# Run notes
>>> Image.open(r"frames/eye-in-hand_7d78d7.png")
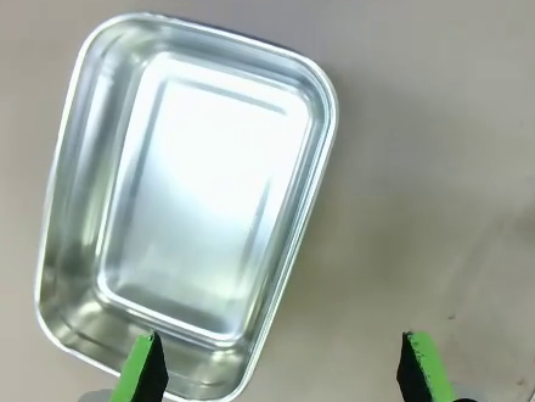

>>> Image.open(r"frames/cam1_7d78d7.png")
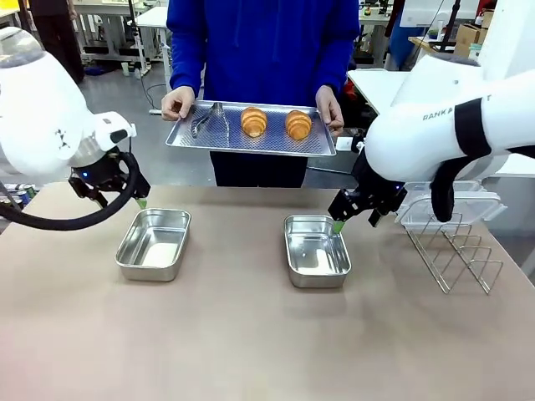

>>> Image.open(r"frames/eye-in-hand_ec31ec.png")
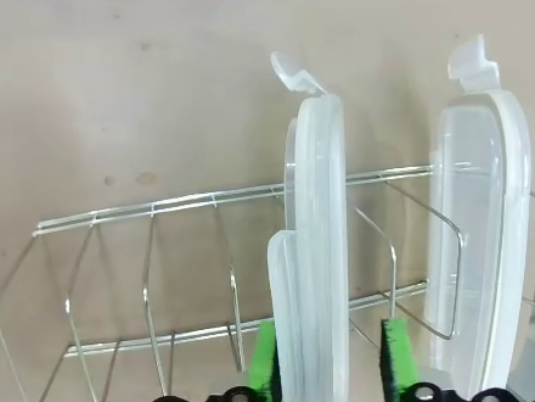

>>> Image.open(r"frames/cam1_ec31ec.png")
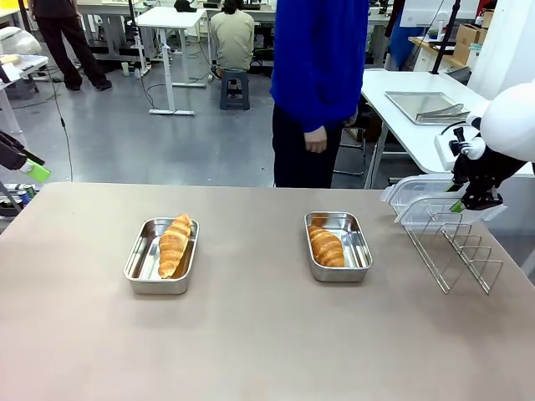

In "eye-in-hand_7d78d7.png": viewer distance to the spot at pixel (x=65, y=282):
24.0 centimeters.
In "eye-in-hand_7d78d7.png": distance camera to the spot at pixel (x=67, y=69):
25.0 centimeters.
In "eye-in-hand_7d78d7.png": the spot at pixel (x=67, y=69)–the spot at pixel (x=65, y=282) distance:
13.3 centimeters.
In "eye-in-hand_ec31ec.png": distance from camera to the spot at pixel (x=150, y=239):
26.6 centimeters.
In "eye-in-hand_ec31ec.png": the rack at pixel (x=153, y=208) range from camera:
26.4 centimeters.
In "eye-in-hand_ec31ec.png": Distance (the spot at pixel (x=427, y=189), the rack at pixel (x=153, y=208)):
18.5 centimeters.
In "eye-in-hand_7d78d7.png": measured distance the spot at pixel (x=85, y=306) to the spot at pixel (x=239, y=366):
10.4 centimeters.
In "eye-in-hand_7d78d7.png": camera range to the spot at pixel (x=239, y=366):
24.3 centimeters.
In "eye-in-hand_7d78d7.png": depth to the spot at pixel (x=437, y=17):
22.1 centimeters.
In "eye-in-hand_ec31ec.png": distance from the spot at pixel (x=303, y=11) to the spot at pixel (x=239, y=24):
4.1 centimeters.
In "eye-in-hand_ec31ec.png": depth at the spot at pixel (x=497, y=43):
28.5 centimeters.
